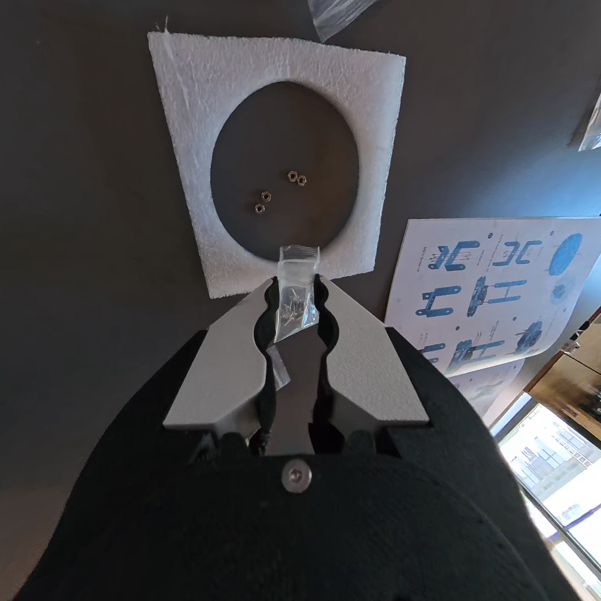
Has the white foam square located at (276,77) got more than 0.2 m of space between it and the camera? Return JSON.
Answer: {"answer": false}
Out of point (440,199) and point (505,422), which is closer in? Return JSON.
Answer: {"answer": "point (440,199)"}
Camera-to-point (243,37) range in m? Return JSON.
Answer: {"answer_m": 0.112}
